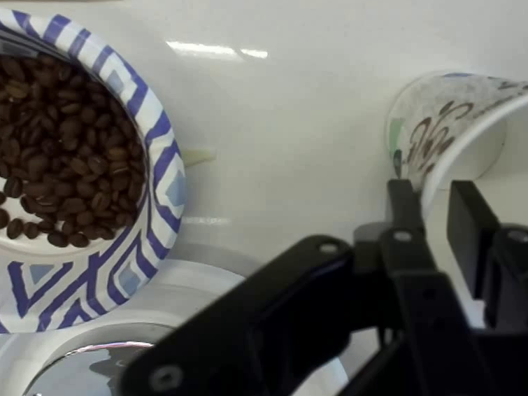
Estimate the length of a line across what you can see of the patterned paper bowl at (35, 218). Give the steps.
Physical span ≈ 14.0 cm
Edges: (35, 17), (35, 331)
Span in pixels = 331 − 17 = 314 px
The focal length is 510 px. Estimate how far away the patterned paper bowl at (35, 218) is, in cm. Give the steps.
Depth = focal length × physical span / span in pixels = 510 × 14.0 / 314 = 22.7 cm
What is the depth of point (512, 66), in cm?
25.8
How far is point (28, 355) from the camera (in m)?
0.279
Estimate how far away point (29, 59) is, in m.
0.231
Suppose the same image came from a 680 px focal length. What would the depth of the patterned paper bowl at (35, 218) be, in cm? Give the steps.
Depth = focal length × physical span / span in pixels = 680 × 14.0 / 314 = 30.3 cm
